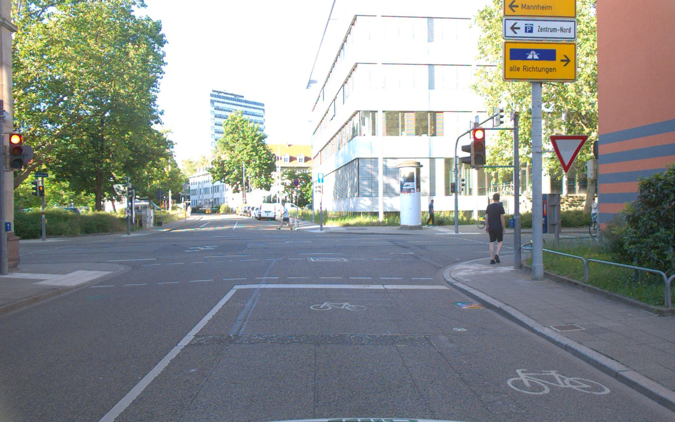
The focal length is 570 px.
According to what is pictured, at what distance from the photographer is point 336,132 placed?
6082 cm

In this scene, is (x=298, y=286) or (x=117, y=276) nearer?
(x=298, y=286)

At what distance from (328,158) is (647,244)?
6314 cm

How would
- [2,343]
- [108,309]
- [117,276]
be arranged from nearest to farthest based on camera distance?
[2,343] < [108,309] < [117,276]

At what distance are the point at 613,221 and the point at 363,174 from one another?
35590 mm

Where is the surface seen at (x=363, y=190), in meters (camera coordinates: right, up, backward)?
(1.71, 1.32, -47.19)

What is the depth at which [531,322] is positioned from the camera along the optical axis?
7853mm

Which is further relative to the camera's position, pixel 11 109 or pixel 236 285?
pixel 11 109

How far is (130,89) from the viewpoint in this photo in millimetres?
31690

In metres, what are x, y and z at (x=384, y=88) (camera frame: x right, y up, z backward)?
(3.49, 9.43, -47.30)

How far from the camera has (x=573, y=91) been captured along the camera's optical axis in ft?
111

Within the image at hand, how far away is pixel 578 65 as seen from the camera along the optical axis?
36.8 ft

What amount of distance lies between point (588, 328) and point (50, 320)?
301 inches

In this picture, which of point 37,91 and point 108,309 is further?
point 37,91

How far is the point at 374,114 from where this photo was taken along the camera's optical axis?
4776cm

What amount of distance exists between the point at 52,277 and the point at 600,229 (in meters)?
12.6

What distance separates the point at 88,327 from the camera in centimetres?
792

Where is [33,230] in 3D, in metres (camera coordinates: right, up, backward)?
(-17.56, -1.23, -32.19)

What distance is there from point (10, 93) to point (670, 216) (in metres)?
15.0

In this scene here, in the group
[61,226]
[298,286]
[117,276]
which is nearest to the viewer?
[298,286]

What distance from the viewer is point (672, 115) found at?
1422 centimetres

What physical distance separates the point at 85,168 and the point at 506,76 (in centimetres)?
3791

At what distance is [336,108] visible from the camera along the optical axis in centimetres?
6194
